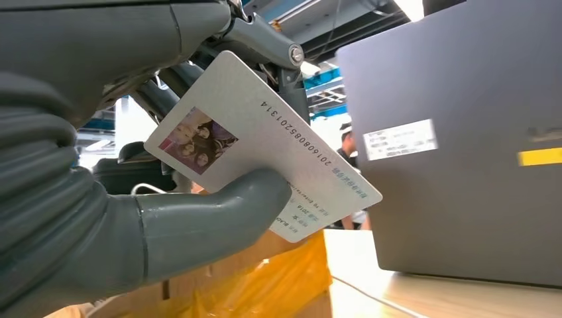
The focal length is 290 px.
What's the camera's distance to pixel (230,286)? Around 14.7cm.
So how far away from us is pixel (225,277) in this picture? Around 14.6cm.
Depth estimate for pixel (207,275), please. Around 13.8cm.
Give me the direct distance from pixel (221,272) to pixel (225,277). Around 0.5cm.
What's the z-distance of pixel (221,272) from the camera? Around 14.4cm.
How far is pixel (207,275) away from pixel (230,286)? Around 1.6cm.
